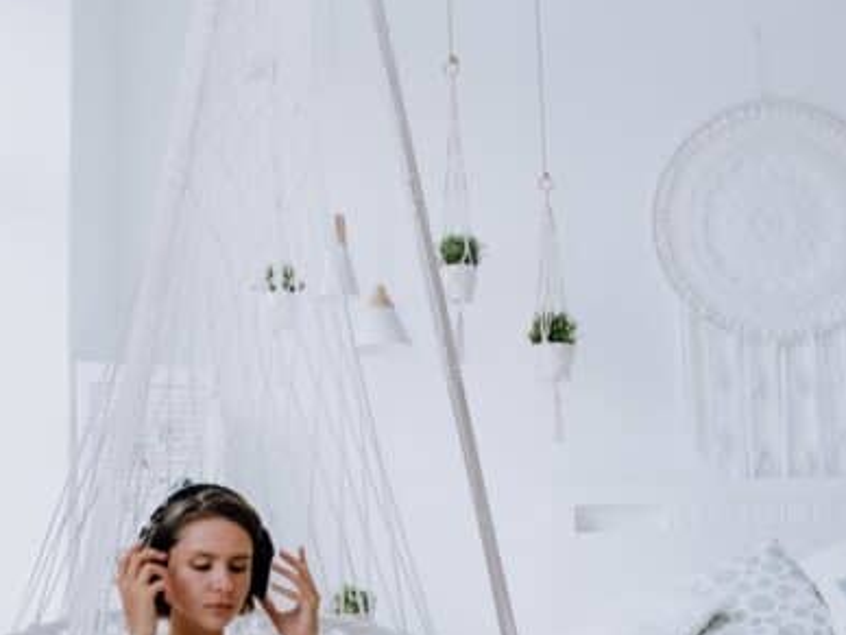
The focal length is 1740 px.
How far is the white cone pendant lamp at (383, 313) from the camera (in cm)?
476.6
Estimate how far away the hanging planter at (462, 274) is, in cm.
489.5
